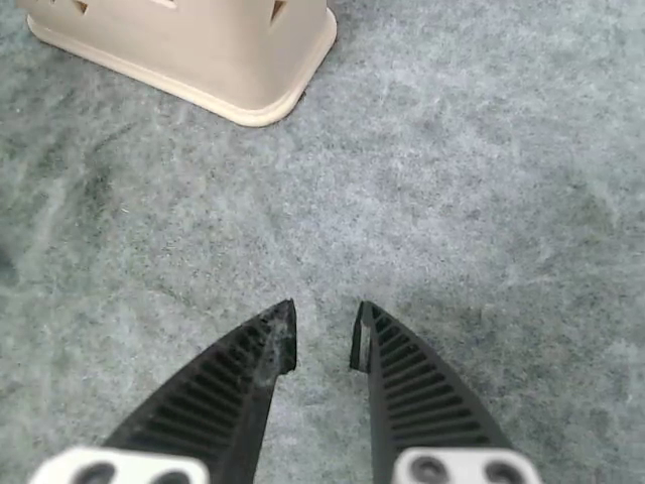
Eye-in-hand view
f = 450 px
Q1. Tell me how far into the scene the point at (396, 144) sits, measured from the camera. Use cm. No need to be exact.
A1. 19 centimeters

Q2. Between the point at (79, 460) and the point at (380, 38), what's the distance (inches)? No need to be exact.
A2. 8 inches

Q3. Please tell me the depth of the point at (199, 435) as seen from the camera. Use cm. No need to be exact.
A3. 8 centimeters

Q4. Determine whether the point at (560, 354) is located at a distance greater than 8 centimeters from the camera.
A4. Yes

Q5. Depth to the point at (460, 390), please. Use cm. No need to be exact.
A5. 9 centimeters

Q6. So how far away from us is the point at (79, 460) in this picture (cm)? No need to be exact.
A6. 7 centimeters

